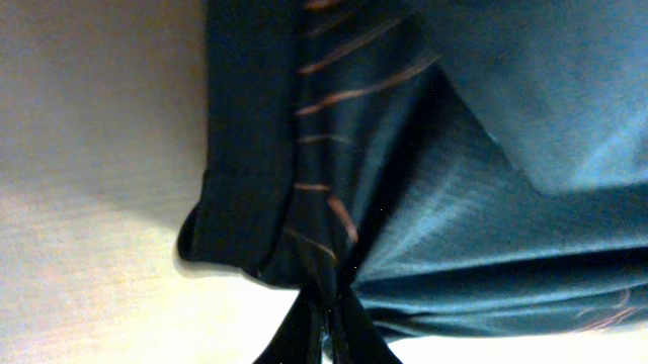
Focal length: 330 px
Operator: depth from camera for point 348,310
Round it.
Robot: 7 cm.
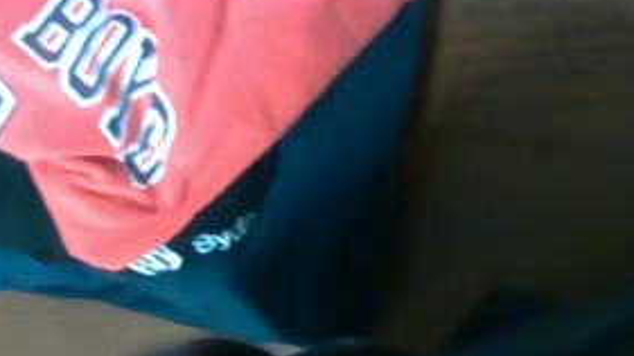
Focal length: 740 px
Operator: depth from camera for point 411,192
Round it.
Robot: 37 cm.
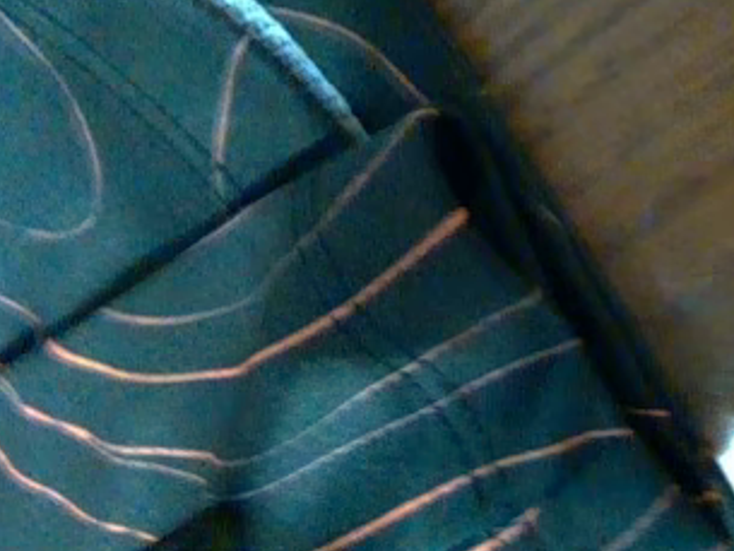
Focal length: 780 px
Operator: depth from camera for point 585,386
Round it.
Robot: 9 cm.
